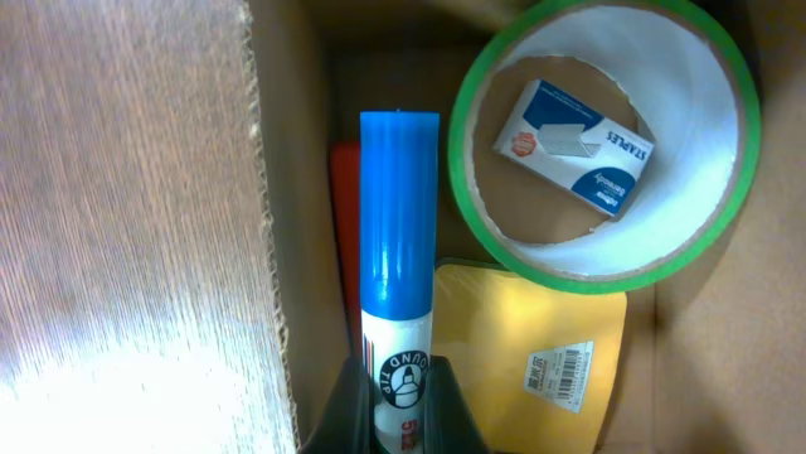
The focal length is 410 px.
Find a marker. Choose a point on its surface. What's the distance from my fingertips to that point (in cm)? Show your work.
Where the fingertips would meet: at (398, 376), depth ≈ 9.5 cm
Marker: at (398, 133), depth ≈ 7.0 cm
Ahead = object depth - fingertip depth = 7.0 - 9.5 = -2.5 cm
Right of the fingertips ≈ 0.0 cm
Down from the fingertips ≈ -5.1 cm
Distance = √(ahead² + right² + down²) = √((-2.5)² + 0.0² + (-5.1)²) = 5.7 cm
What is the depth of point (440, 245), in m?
0.168
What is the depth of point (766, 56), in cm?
11.5
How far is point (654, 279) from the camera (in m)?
0.125
